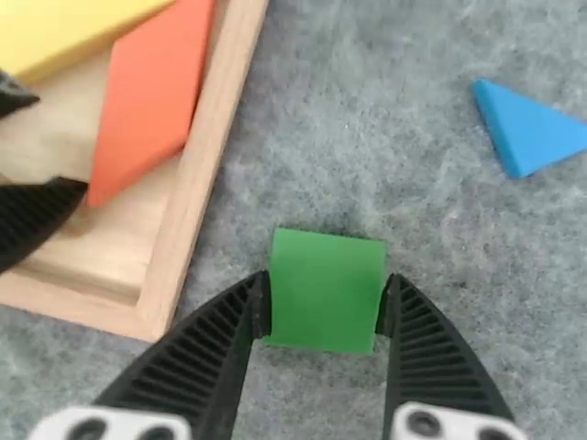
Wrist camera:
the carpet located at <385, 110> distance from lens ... 0.141 m.
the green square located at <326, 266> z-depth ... 0.129 m.
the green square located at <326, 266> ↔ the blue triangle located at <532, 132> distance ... 0.080 m.
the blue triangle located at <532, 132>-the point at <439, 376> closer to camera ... The point at <439, 376>.
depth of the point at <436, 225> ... 0.142 m.
